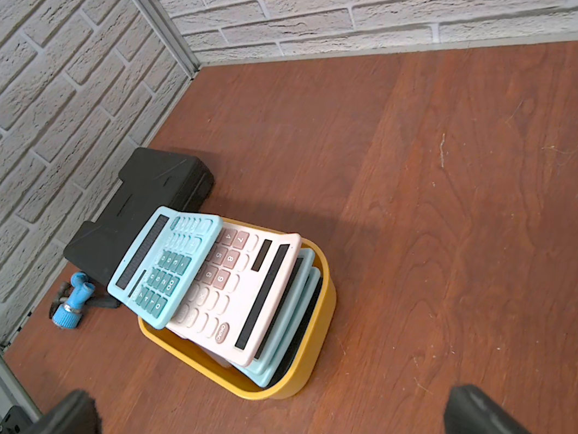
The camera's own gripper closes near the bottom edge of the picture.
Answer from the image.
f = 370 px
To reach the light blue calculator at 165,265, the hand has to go left.
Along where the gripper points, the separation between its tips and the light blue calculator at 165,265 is 26.4 centimeters.
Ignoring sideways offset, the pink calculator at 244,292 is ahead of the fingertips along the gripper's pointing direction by 21.5 centimeters.
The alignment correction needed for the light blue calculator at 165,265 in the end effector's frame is 12.0 centimeters to the left and 14.8 centimeters down.
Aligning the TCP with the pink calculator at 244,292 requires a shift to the left.
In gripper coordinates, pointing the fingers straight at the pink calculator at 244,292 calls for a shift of 3.1 centimeters to the left and 14.3 centimeters down.
